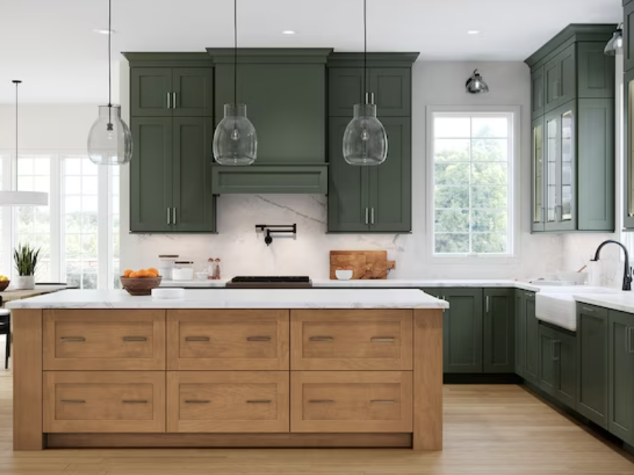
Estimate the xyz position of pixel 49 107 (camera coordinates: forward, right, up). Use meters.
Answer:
(8.49, -3.27, 1.59)

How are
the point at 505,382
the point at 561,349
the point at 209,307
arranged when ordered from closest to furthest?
the point at 209,307 < the point at 561,349 < the point at 505,382

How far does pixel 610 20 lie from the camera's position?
17.6ft

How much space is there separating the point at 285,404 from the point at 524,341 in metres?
2.58

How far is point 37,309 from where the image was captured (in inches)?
156

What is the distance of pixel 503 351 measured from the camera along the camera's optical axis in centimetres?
603

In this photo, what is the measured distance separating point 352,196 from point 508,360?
197 centimetres

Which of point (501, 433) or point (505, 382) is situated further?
point (505, 382)

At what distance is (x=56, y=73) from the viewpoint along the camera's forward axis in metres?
6.91

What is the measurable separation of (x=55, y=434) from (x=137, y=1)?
2952 mm

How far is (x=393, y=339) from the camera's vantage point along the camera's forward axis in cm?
399

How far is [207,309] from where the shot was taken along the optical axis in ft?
13.0

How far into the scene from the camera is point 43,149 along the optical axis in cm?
849

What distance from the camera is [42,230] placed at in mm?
8600

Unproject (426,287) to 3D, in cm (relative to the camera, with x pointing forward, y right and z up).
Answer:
(601, 93, -43)

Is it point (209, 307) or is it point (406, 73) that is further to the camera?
point (406, 73)

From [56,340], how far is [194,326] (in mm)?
799

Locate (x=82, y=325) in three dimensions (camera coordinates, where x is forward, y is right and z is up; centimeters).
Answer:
(397, -134, -50)

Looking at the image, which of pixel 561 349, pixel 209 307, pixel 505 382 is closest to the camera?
pixel 209 307

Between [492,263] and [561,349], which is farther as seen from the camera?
[492,263]

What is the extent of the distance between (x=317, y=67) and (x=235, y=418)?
11.1ft

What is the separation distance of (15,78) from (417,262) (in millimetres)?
4485

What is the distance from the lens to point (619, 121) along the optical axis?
5.47 metres
